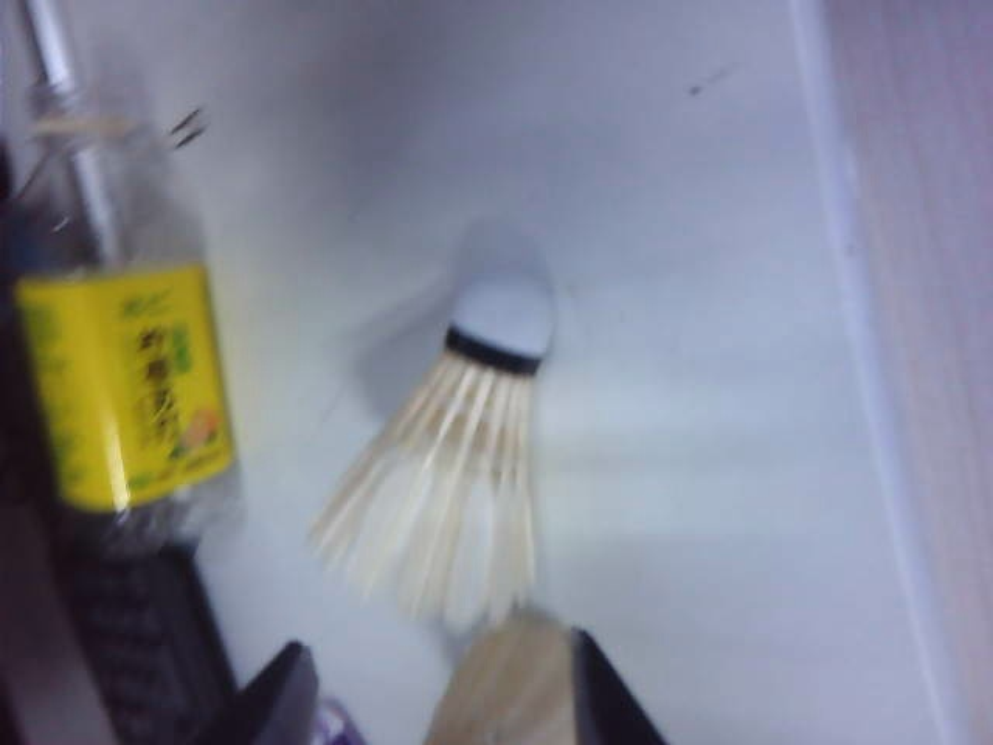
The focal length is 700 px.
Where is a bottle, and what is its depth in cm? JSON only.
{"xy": [112, 294], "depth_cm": 24.9}
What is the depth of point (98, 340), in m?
0.25
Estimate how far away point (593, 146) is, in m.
0.17
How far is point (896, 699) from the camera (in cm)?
15.9
